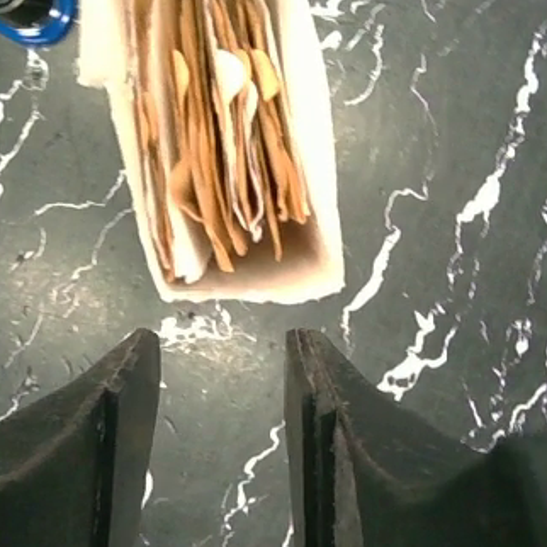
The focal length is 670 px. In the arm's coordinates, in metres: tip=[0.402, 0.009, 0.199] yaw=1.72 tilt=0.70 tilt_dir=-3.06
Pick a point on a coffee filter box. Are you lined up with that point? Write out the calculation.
Coffee filter box: pixel (197, 36)
Spot straight below the gripper: (214, 284)
Offset right in the picture ≈ -0.005 m
Offset up in the picture ≈ 0.075 m
Picture right, in the arm's axes = (cos(yaw), sin(yaw)) = (cos(1.72), sin(1.72)) = (-0.149, 0.989)
Picture up, in the arm's axes = (-sin(yaw), cos(yaw)) = (-0.989, -0.149)
Move = offset right · picture right + offset up · picture up = -0.005 · (-0.149, 0.989) + 0.075 · (-0.989, -0.149) = (-0.073, -0.016) m
Target = tip + move = (0.402, 0.009) + (-0.073, -0.016) = (0.329, -0.007) m
Length of the move = √((-0.073)² + (-0.016)²) = 0.075 m
Lined up (within 0.02 m)? 0.075 ≥ 0.02, so no
